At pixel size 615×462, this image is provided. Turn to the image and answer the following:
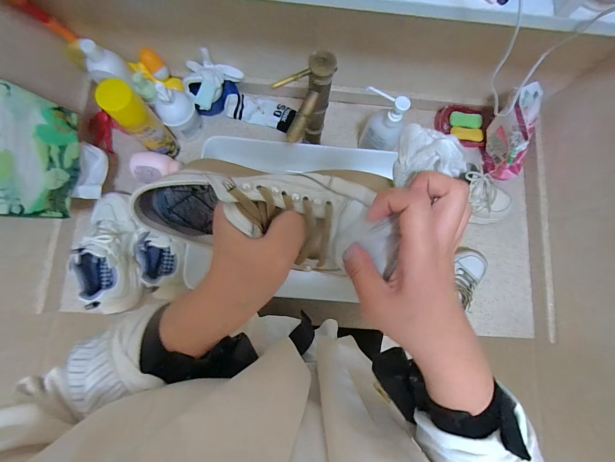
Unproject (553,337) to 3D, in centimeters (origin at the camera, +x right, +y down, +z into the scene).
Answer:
(55.9, 24.2, 64.6)

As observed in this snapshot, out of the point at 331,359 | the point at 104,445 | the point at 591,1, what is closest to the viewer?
the point at 104,445

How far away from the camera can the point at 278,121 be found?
2.362 ft

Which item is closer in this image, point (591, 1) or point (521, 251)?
point (591, 1)

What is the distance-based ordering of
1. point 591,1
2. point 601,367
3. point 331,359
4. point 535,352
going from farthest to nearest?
point 535,352
point 601,367
point 591,1
point 331,359

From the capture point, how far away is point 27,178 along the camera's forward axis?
454 millimetres

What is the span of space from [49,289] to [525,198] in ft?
3.746

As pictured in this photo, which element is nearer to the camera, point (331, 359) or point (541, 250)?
point (331, 359)

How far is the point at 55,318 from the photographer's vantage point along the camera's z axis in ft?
2.070

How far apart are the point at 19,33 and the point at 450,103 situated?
0.886 m

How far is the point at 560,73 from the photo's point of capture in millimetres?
632

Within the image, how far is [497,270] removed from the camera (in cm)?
70.1

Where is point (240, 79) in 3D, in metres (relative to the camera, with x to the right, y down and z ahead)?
(-0.158, -0.360, 0.676)

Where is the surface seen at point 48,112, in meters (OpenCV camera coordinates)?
(-0.422, -0.194, 0.463)

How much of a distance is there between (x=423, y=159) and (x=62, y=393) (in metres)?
0.338

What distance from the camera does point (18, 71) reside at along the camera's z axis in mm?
515

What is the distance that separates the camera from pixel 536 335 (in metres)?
0.680

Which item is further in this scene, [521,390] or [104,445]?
[521,390]

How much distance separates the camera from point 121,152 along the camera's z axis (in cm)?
72.2

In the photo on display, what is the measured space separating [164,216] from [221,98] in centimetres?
52.5

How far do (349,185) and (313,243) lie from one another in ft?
0.178

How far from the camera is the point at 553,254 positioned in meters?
0.654

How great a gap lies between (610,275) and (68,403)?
826 millimetres
